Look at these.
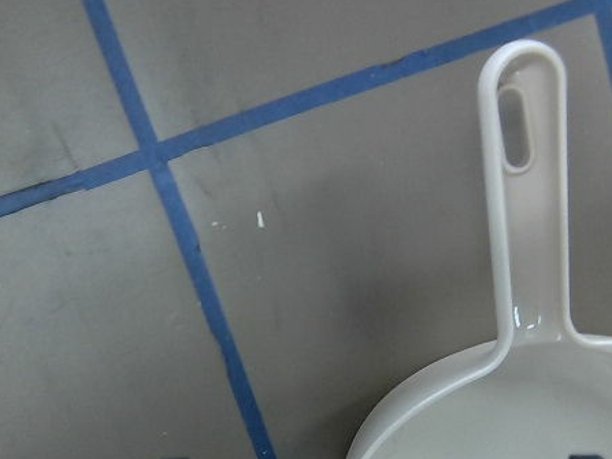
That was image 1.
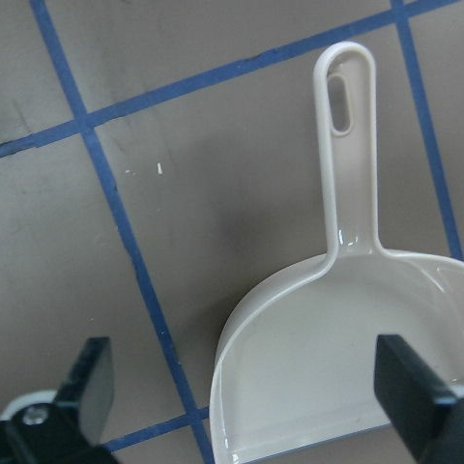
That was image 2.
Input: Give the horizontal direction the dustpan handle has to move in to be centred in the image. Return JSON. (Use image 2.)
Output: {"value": "left"}
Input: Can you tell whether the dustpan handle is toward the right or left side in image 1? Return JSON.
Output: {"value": "right"}
